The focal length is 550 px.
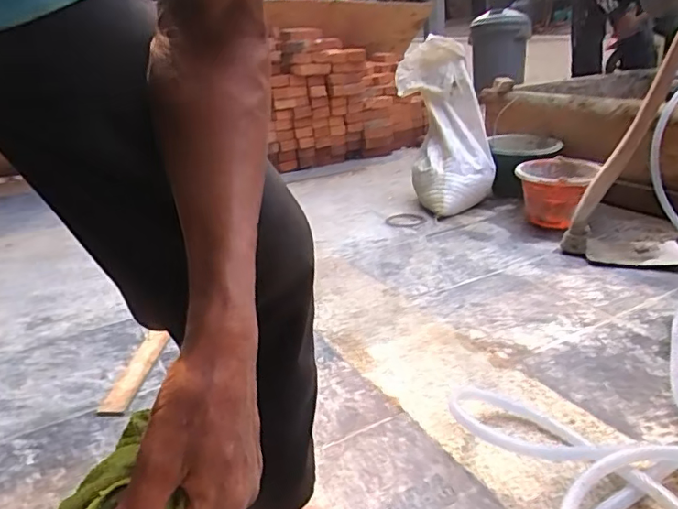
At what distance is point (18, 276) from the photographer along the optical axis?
150.7cm

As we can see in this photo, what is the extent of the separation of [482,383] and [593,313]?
385 mm

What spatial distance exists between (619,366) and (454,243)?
677mm

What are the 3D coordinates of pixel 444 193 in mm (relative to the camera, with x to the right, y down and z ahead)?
(336, -193, 1732)

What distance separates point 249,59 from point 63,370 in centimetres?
90.2

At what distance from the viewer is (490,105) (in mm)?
2009

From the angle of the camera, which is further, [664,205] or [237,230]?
[664,205]

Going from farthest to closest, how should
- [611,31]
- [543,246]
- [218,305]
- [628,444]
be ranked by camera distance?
[611,31], [543,246], [628,444], [218,305]

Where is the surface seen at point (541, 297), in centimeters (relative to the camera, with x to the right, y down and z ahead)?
(45.8, 9.7, 123.8)

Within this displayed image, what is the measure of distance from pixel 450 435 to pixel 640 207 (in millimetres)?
1173

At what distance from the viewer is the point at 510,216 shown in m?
1.711

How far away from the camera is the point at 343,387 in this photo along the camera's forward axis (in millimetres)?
933

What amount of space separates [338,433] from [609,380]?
48.3cm

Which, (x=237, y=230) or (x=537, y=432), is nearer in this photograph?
(x=237, y=230)

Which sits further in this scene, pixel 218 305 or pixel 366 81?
pixel 366 81

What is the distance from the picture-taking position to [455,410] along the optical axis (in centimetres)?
78.3

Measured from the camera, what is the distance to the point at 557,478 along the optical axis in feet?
2.393

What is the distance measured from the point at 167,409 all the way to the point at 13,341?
1.066 metres

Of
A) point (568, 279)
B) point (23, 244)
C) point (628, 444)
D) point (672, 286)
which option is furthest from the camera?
point (23, 244)

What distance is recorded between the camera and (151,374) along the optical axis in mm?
1025

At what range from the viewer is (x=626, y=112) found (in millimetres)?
1584

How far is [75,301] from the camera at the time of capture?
128.2 cm

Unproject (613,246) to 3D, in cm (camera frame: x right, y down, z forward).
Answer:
(72.8, -2.1, 144.9)
